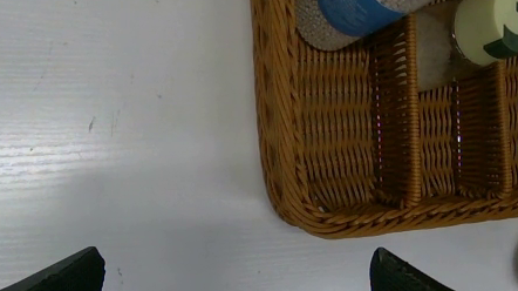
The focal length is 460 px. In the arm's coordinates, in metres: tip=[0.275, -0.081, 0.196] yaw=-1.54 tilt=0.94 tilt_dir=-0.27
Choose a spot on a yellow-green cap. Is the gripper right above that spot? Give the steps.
Yellow-green cap: pixel (503, 19)
Where the gripper would land: (147, 225)
Error right in the image ≈ 0.196 m
Error up in the image ≈ 0.129 m
Image right, in the arm's axes = (cos(yaw), sin(yaw)) = (cos(-1.54), sin(-1.54)) = (0.031, -1.000)
Image up, in the arm's axes = (-sin(yaw), cos(yaw)) = (1.000, 0.031)
Move = error right × image right + error up × image up = 0.196 × (0.031, -1.000) + 0.129 × (1.000, 0.031) = (0.135, -0.192) m
Target = tip + move = (0.275, -0.081) + (0.135, -0.192) = (0.410, -0.273) m
Length of the move = √(0.135² + (-0.192)²) = 0.235 m
Lined up (within 0.02 m)? 0.235 ≥ 0.02, so no
